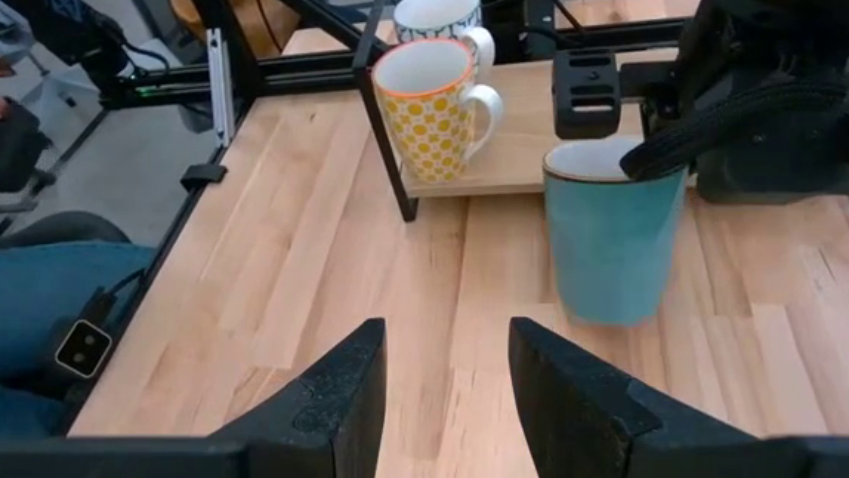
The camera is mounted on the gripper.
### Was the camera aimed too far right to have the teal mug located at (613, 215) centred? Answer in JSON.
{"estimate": "no"}

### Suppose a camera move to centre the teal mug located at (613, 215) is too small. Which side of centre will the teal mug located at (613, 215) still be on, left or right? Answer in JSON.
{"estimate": "right"}

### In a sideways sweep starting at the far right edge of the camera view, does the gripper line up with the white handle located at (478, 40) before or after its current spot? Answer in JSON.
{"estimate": "before"}

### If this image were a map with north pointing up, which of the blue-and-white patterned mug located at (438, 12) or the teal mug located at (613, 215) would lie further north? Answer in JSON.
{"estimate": "the blue-and-white patterned mug"}

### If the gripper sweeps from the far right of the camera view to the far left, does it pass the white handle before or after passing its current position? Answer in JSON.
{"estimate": "before"}

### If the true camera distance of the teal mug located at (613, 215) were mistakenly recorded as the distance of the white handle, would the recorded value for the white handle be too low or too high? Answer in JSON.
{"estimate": "too low"}

